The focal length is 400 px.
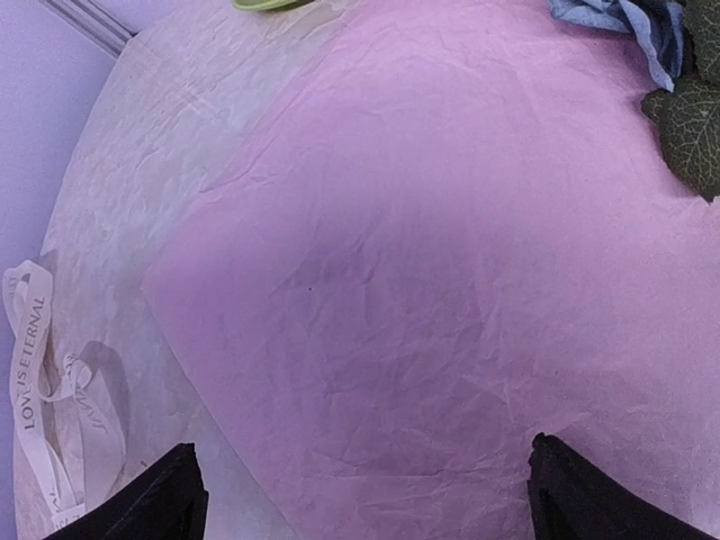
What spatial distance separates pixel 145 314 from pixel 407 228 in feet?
0.483

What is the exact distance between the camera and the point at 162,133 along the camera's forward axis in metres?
0.245

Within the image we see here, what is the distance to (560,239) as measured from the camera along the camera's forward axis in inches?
4.32

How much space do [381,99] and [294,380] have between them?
119 mm

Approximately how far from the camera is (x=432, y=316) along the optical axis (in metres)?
0.122

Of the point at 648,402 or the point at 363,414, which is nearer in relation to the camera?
the point at 648,402

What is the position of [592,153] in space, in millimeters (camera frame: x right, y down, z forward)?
(76, -39, 112)

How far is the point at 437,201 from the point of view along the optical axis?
0.133m

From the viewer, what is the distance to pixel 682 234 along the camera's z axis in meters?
0.092

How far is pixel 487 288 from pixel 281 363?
7.8 centimetres

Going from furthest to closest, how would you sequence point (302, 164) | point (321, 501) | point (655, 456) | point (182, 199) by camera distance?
point (182, 199) → point (302, 164) → point (321, 501) → point (655, 456)

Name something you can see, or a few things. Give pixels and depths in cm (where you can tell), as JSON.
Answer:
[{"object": "blue bloom", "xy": [630, 17]}, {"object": "paper", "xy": [428, 281], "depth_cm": 12.6}, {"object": "veined leaf", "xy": [692, 135], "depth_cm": 8.4}, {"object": "ribbon", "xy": [34, 383], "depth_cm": 22.2}]

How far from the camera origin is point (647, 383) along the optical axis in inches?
3.40

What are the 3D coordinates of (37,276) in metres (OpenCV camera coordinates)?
(-0.282, 0.005, 0.268)

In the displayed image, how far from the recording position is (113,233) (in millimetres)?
237

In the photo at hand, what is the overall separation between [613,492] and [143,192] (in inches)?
10.81

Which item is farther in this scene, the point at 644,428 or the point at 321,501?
the point at 321,501

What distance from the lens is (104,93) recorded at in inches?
14.45
